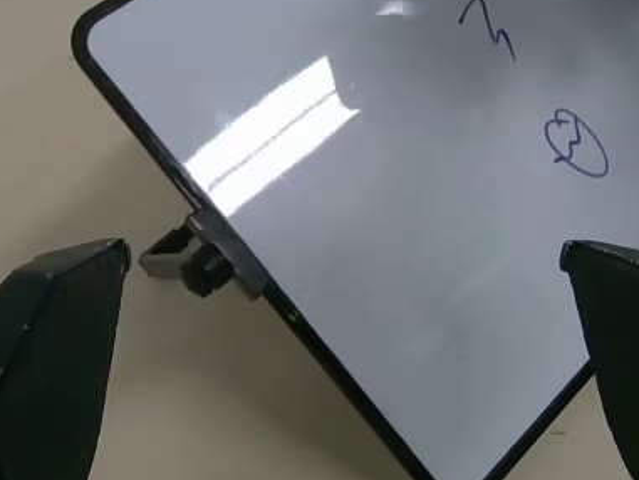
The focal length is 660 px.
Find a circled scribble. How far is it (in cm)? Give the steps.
Position in the image: (576, 145)
Opposite edges: (546, 121), (606, 173)
Apparent size = √((606 - 546)² + (173 - 121)²) = 79 px
Real size ≈ 3.0 cm
Distance = focal length × real size / apparent size = 660 × 3.0 / 79 = 25.1 cm
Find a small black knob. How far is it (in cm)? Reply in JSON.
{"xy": [198, 267], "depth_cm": 19.6}
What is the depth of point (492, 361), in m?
0.217
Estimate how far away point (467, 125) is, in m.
0.233
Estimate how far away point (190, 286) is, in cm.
19.7
